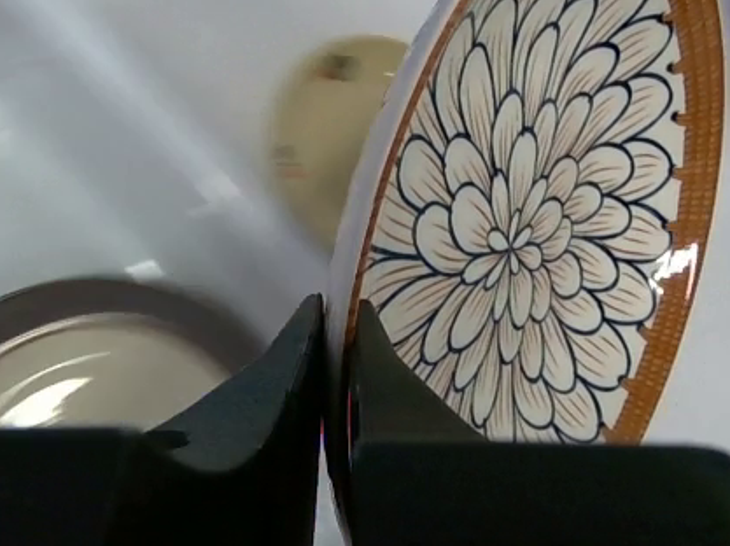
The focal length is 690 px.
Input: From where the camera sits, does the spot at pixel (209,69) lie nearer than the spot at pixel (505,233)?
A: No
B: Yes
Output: A
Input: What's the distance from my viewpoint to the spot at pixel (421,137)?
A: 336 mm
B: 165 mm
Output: B
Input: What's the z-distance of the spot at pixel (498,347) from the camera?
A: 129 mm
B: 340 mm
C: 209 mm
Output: C
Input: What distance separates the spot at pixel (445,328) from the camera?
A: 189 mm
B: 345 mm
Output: A
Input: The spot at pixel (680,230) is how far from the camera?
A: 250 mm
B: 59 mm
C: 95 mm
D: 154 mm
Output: A
